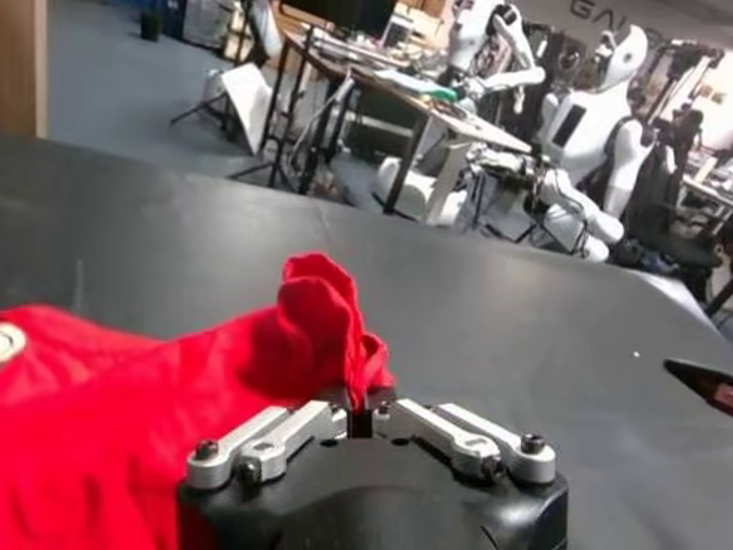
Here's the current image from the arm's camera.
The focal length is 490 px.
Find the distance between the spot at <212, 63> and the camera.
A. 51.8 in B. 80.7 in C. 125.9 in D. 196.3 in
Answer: D. 196.3 in
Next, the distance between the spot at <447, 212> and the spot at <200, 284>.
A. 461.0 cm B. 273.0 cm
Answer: B. 273.0 cm
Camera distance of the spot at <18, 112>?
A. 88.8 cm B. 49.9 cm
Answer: A. 88.8 cm
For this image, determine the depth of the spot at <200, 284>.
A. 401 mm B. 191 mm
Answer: A. 401 mm
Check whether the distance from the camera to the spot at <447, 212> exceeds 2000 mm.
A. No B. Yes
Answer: B. Yes
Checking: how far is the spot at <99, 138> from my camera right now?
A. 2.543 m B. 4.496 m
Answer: A. 2.543 m
